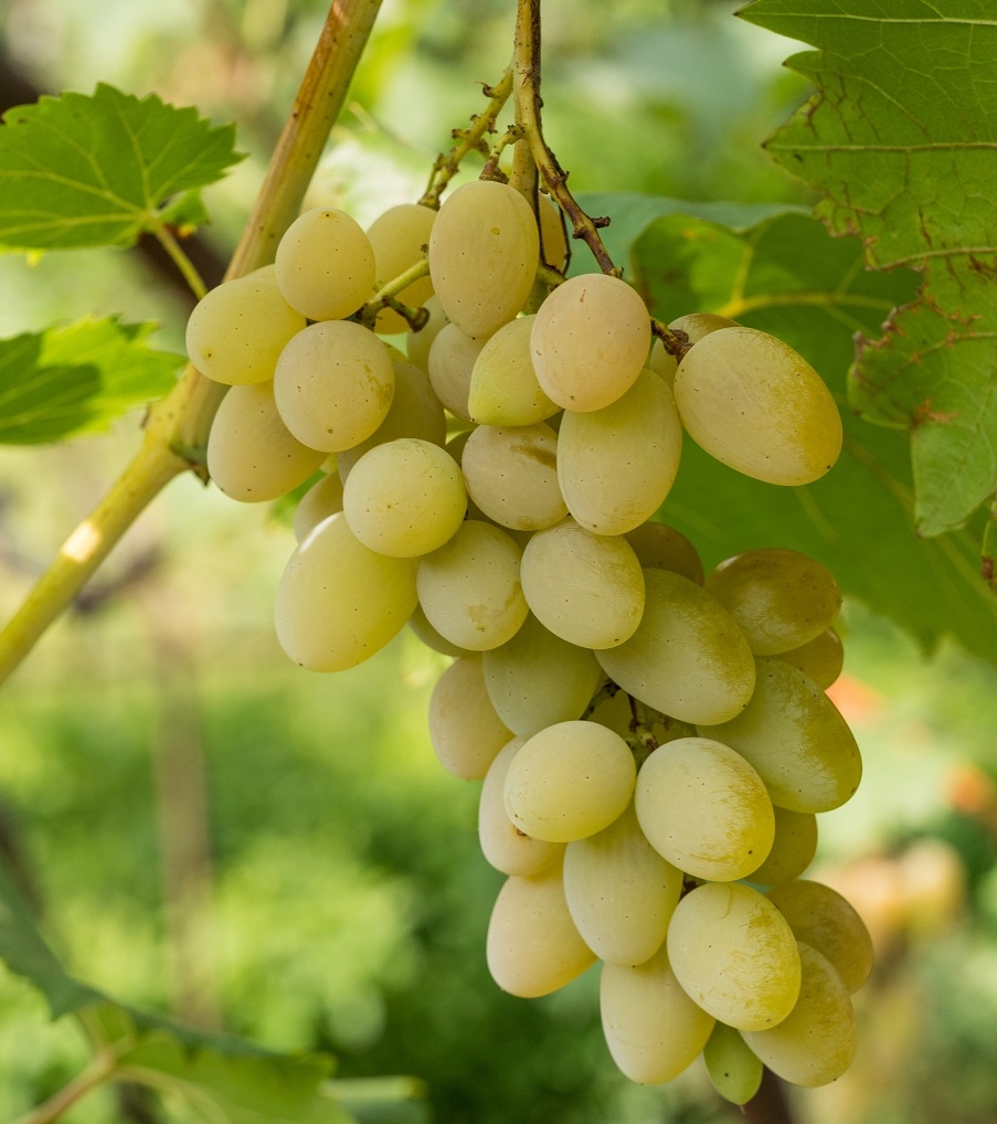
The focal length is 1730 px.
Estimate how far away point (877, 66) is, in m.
0.331
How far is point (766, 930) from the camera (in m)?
0.305
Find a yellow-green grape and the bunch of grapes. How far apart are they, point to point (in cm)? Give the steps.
Yellow-green grape: at (757, 407), depth ≈ 29.4 cm
Bunch of grapes: at (565, 605), depth ≈ 30.4 cm
Difference across the image ≈ 4.7 cm
Depth difference = 30.4 − 29.4 = 1.0 cm
Straight-line distance = √(difference across the image² + depth difference²) = √(4.7² + 1.0²) = 4.8 cm
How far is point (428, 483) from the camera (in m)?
0.309
